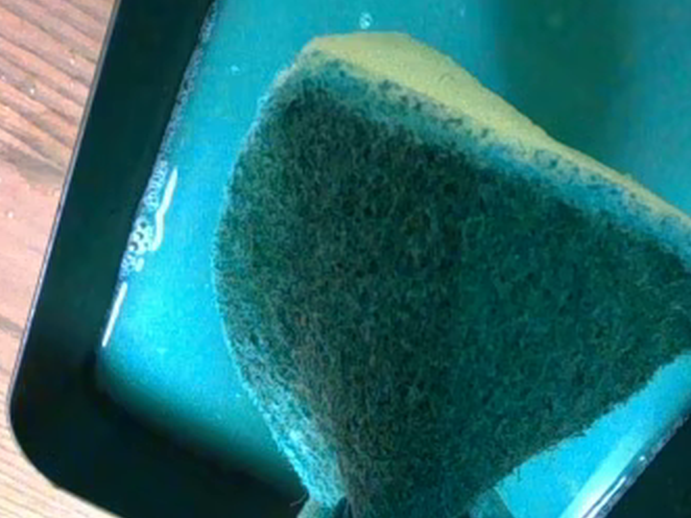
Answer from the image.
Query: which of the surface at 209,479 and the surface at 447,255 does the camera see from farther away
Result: the surface at 209,479
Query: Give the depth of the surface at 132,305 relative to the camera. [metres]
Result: approx. 0.230 metres
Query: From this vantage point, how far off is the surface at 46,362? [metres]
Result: approx. 0.213 metres
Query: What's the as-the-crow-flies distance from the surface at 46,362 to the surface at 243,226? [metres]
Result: approx. 0.157 metres
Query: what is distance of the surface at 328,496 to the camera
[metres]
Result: approx. 0.087 metres
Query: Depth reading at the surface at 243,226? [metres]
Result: approx. 0.083 metres
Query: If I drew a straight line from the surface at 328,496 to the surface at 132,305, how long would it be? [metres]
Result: approx. 0.159 metres
